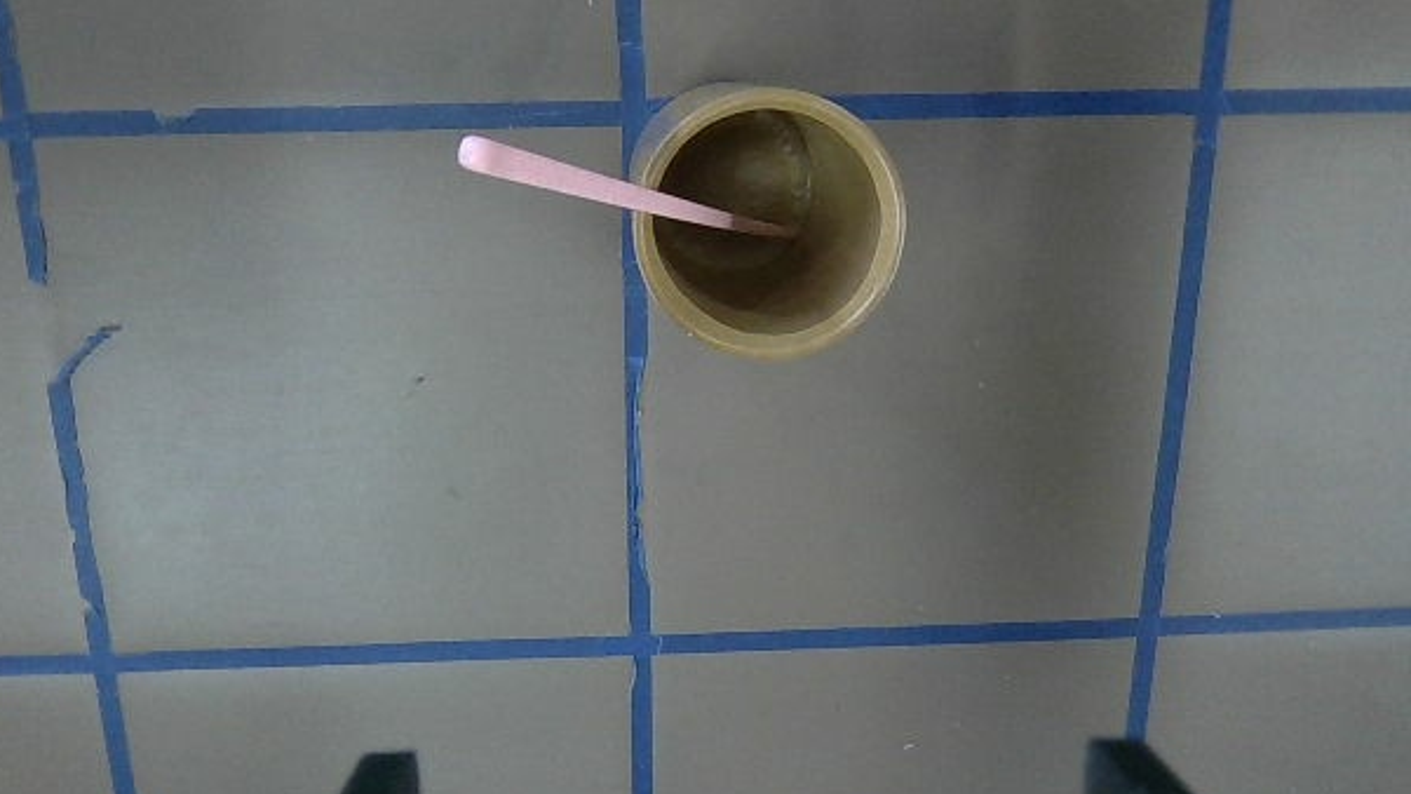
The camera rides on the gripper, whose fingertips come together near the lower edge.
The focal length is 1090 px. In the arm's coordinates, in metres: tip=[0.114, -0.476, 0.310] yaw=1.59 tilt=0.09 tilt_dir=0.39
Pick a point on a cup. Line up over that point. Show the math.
Cup: pixel (778, 156)
Going straight down, the gripper lands at: (668, 365)
Offset right in the picture ≈ 0.044 m
Offset up in the picture ≈ 0.086 m
Picture right, in the arm's axes = (cos(yaw), sin(yaw)) = (cos(1.59), sin(1.59)) = (-0.019, 1.000)
Picture up, in the arm's axes = (-sin(yaw), cos(yaw)) = (-1.000, -0.019)
Move = offset right · picture right + offset up · picture up = 0.044 · (-0.019, 1.000) + 0.086 · (-1.000, -0.019) = (-0.087, 0.042) m
Target = tip + move = (0.114, -0.476) + (-0.087, 0.042) = (0.027, -0.434) m
Distance to move = √((-0.087)² + 0.042²) = 0.097 m
Already lined up (within 0.02 m)? 0.097 ≥ 0.02, so no
